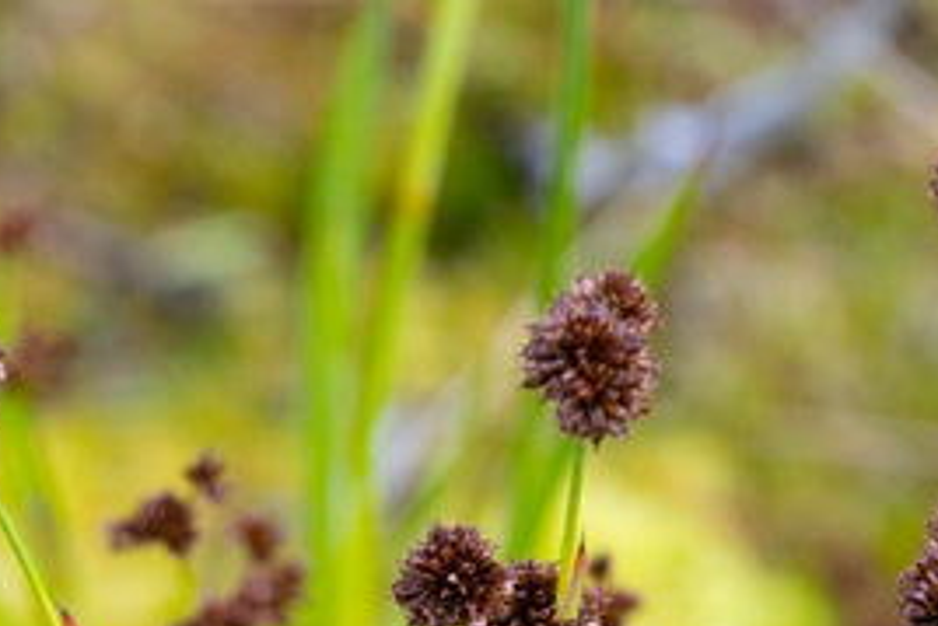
[request] Before the grasp: does the brown flower head with stem at (596, 354) fit within a 2 cm grip aperture? Answer yes or no.
[reply] Yes.
